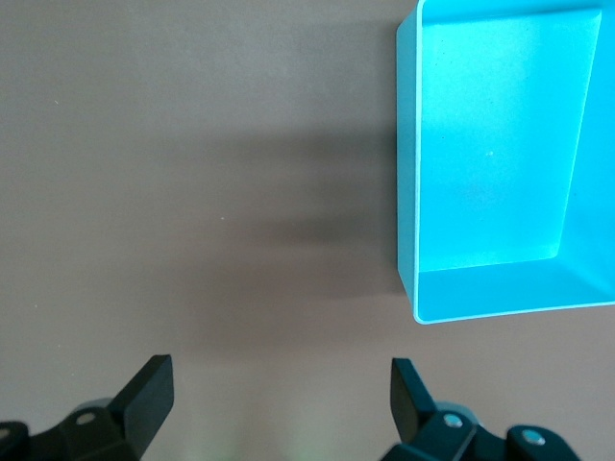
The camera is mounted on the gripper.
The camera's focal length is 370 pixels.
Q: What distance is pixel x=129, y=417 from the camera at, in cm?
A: 11.4
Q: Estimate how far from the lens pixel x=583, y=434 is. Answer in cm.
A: 62.5
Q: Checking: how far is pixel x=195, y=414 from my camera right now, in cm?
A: 56.6
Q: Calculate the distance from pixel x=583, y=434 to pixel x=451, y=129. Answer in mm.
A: 583
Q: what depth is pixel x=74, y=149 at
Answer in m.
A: 0.423
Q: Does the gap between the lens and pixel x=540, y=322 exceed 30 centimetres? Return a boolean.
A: true
